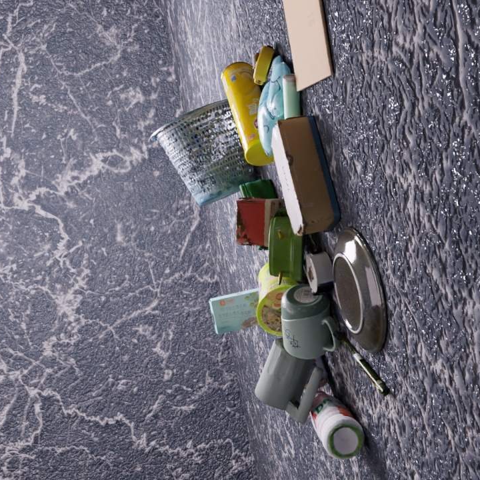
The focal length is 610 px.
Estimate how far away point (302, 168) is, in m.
0.88
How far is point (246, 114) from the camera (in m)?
1.14
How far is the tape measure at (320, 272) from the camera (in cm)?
98.5
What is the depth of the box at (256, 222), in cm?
113.8
